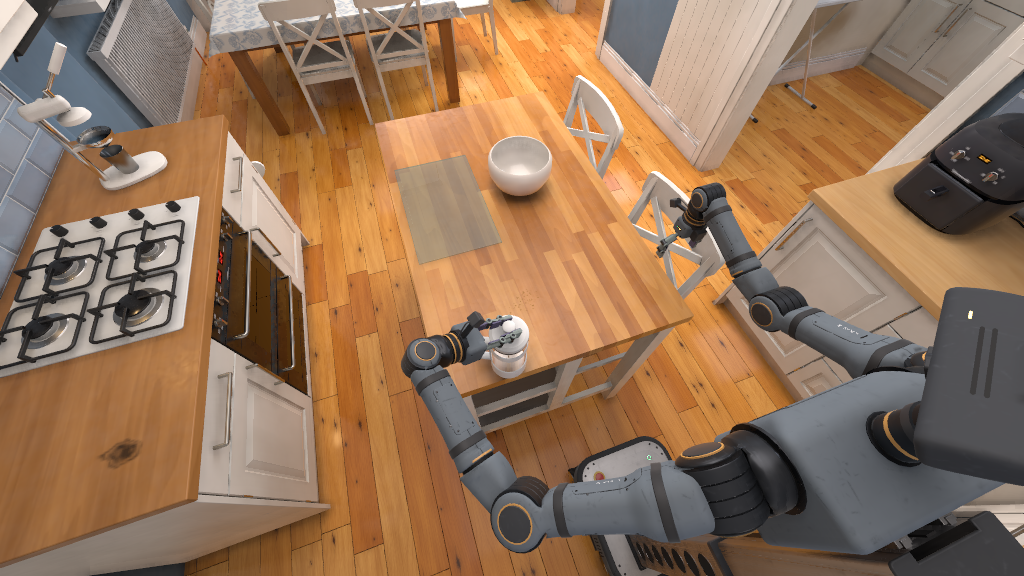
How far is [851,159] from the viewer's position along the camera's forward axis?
9.626 feet

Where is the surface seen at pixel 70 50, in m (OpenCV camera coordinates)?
(-2.490, -1.339, 2.097)

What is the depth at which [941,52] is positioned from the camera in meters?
3.107

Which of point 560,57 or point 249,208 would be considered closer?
point 249,208

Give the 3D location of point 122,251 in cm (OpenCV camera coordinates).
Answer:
(-133.3, -12.5, 127.3)

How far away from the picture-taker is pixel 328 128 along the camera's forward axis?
3.087 m

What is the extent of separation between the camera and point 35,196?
1.375 m

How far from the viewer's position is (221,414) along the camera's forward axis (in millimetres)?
1133

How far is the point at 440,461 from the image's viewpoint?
5.812 ft

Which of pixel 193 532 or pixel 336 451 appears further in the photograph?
pixel 336 451

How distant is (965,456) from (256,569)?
2.166 metres

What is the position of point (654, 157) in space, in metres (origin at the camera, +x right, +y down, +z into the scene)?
(1.122, -1.028, 2.928)

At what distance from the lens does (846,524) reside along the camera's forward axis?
17.32 inches

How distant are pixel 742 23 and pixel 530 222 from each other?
2044mm

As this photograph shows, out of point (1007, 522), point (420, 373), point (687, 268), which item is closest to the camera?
point (420, 373)

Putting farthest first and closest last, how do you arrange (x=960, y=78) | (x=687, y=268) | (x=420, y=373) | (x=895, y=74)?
(x=895, y=74), (x=960, y=78), (x=687, y=268), (x=420, y=373)

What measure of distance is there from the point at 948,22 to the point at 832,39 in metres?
0.762

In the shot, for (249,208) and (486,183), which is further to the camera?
(249,208)

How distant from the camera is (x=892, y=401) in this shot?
20.28 inches

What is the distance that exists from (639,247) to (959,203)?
1.089 m

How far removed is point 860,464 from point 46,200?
2450mm

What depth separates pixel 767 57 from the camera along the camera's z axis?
7.018ft

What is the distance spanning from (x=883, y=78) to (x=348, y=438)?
17.736 ft
